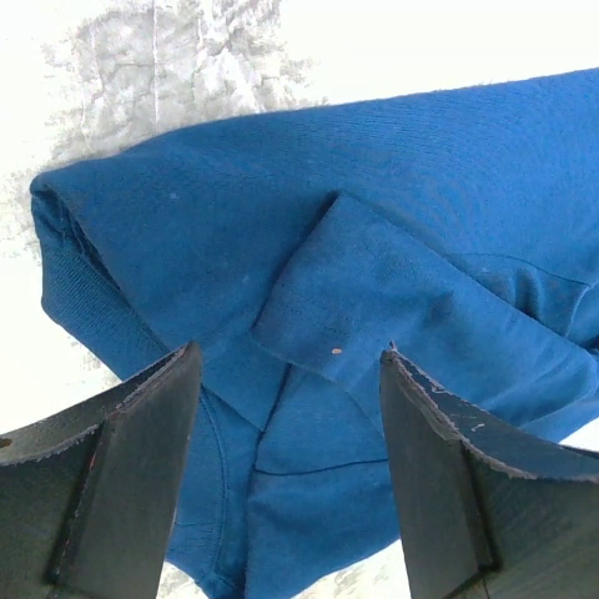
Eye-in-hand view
Query: Give the straight-line distance between the blue cloth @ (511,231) and the tool tip.
Result: 5.7 inches.
